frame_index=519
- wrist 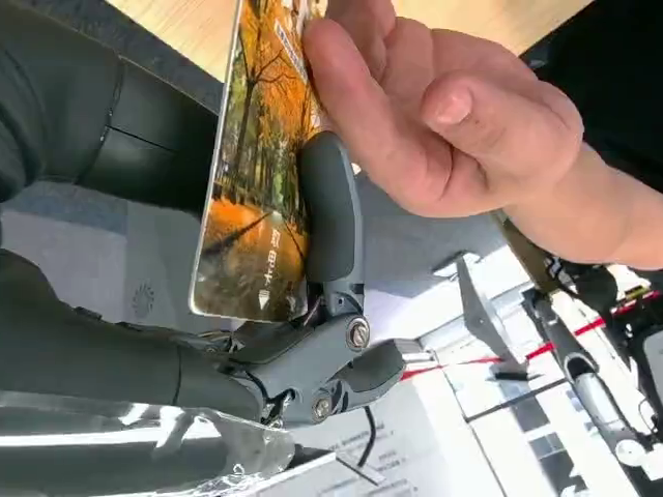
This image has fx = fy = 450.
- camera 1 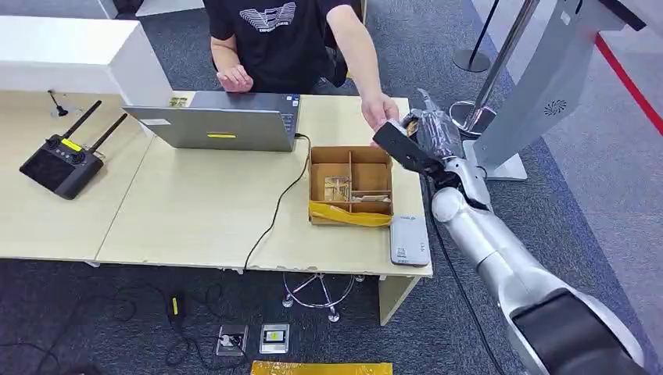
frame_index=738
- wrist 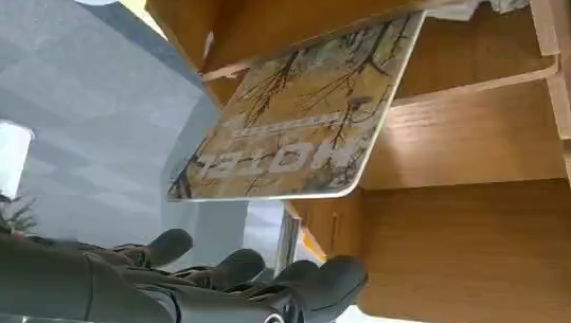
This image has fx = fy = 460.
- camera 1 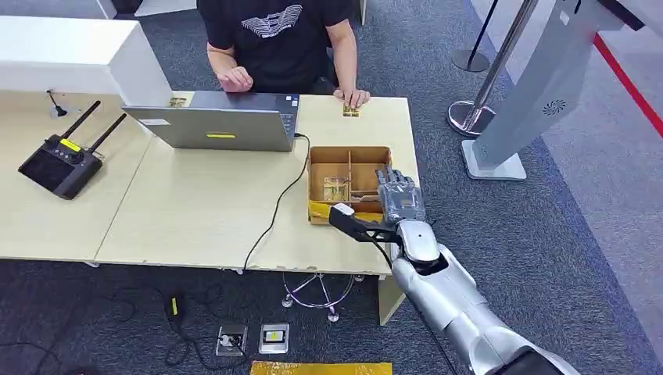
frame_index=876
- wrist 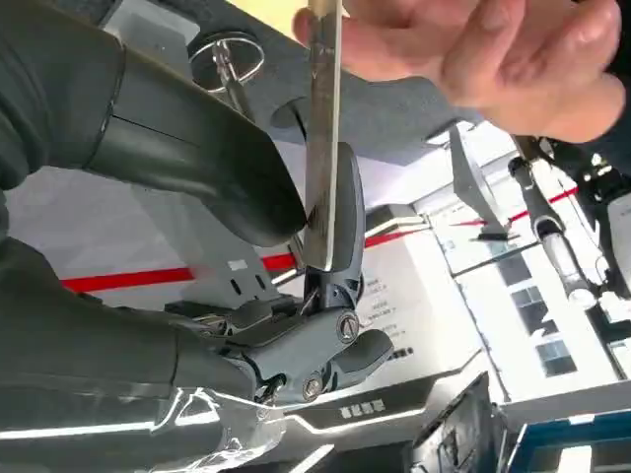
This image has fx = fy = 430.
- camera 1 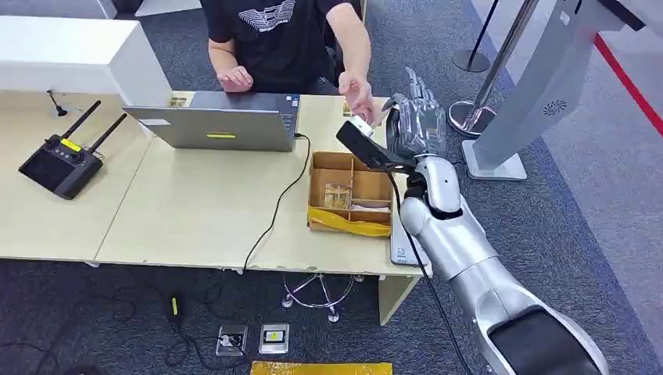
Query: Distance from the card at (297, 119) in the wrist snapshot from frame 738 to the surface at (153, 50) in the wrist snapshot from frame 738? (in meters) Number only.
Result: 1.62
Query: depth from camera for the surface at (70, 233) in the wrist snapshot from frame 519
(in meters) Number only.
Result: 1.56
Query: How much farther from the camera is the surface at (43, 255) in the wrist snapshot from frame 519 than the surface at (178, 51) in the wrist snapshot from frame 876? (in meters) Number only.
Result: 0.25
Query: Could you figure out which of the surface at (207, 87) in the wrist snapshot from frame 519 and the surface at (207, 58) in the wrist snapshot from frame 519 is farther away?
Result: surface at (207, 87) in the wrist snapshot from frame 519
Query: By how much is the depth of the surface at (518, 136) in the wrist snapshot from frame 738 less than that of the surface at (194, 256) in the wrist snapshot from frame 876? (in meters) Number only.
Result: 0.95
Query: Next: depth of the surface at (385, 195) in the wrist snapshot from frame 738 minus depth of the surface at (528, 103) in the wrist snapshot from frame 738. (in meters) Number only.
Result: 0.06
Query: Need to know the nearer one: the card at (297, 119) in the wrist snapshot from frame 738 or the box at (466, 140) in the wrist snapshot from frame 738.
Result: card
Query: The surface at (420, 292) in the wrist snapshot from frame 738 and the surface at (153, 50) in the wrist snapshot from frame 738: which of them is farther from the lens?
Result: surface at (153, 50) in the wrist snapshot from frame 738
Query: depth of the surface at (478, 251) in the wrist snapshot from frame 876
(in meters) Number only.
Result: 5.52
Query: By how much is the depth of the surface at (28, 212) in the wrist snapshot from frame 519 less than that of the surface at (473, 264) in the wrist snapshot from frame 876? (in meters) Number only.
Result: 4.13
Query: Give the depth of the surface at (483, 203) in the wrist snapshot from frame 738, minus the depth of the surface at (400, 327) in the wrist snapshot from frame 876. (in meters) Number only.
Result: -4.88
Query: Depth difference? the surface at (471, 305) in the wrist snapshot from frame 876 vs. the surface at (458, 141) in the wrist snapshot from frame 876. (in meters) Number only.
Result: 2.21
